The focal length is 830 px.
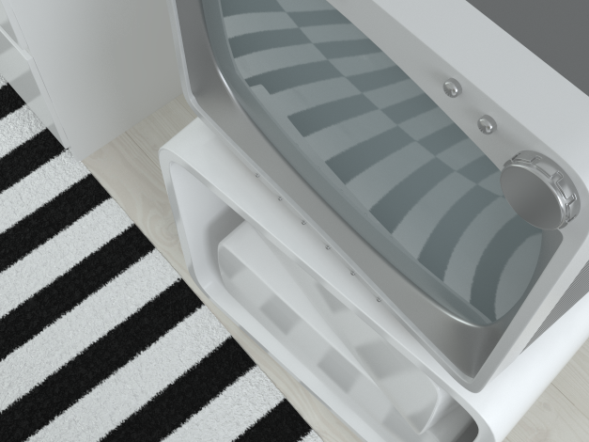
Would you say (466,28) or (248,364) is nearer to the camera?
(466,28)

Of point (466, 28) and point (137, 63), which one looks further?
point (137, 63)

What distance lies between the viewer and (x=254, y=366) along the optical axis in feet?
4.11

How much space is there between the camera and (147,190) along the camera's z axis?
140 cm

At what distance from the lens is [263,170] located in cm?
81

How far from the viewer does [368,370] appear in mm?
955

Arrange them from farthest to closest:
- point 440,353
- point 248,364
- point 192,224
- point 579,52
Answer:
1. point 248,364
2. point 192,224
3. point 440,353
4. point 579,52

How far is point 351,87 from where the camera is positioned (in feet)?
1.93

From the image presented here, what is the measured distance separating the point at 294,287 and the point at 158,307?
13.7 inches

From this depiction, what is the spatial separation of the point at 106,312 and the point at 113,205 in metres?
0.19

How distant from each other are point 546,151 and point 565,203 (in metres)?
0.03

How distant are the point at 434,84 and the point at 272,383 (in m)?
0.84

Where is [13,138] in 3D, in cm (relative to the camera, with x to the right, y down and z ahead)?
(-49, -14, 144)

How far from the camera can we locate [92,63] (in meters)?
1.27

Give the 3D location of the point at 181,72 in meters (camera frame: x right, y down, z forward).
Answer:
(-0.11, -0.15, 0.82)

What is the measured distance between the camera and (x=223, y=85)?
81cm

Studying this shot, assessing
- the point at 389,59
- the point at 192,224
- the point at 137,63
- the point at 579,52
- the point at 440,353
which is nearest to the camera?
the point at 579,52

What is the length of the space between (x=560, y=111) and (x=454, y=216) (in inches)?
6.3

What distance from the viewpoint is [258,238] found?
1059 millimetres

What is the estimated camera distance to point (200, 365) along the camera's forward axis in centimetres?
125

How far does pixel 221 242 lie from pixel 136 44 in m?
0.42

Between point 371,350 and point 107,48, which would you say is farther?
point 107,48

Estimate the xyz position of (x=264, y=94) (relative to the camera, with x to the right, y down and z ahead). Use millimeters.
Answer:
(-26, -109, 721)
